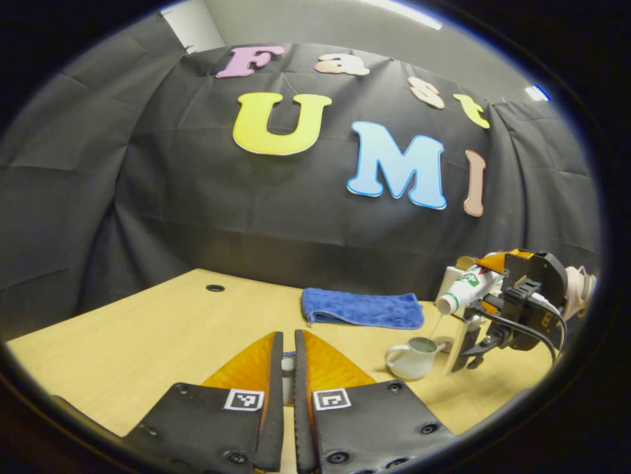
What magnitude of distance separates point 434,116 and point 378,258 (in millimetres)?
825

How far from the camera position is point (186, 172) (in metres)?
0.64

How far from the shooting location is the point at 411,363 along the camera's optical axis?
0.26 m

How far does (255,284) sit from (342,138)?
691 mm

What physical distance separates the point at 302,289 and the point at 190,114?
0.93 meters

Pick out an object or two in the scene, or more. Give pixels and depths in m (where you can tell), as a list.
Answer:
- teapot (413,355): 0.260 m
- small pale lid (288,363)
- folded blue cloth (364,308): 0.559 m
- bottle (465,290)
- table (160,329): 0.286 m

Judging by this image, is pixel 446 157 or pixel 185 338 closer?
pixel 185 338

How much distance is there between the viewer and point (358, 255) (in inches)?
28.81

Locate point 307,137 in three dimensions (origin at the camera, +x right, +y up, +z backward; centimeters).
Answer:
(-1.7, 40.0, -68.3)

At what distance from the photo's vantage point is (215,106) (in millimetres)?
641

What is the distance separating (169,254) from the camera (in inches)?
27.85

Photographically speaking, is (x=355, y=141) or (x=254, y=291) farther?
(x=355, y=141)

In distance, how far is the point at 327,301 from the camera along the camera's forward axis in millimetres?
579

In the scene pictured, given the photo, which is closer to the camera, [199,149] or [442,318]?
[442,318]

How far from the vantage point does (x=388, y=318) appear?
1.742 feet

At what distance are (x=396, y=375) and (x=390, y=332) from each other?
0.677 ft

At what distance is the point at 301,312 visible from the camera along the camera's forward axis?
548 mm

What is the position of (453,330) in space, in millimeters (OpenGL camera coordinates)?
(431, -312, -478)
